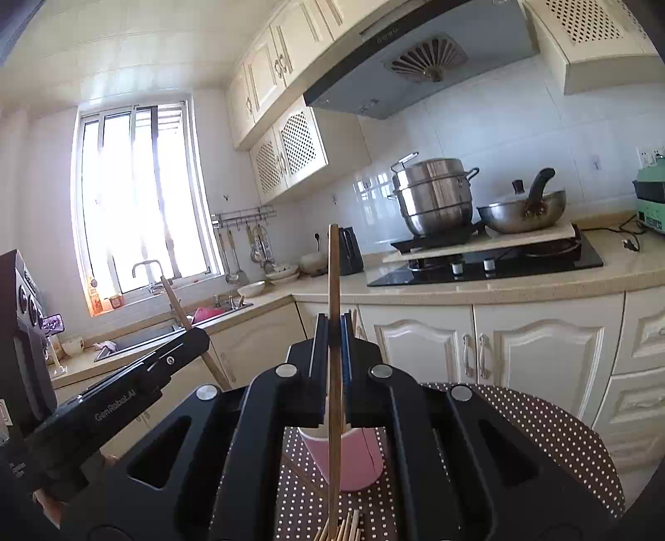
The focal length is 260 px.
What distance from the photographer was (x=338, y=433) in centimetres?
9.7

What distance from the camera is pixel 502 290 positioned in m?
0.49

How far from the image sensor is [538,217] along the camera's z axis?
0.52 metres

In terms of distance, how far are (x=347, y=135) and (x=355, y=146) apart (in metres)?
0.08

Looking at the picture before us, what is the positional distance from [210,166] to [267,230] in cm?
61.5

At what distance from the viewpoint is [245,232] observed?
1.65 m

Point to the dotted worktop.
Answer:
(540, 437)

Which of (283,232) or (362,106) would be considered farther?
(283,232)

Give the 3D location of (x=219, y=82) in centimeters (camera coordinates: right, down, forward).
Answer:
(-89.8, -134.7, 150.9)

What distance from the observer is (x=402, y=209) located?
0.90m

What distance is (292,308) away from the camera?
117.0 cm

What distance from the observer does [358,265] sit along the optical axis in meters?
1.27

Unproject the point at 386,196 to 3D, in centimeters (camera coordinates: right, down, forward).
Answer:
(28.9, -33.4, 138.8)

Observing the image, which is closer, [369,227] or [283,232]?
[369,227]

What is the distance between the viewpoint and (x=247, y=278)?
161.0cm

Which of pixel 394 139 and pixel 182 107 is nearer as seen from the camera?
pixel 394 139

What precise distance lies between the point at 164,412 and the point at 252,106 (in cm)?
168.3

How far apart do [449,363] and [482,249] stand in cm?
34.3
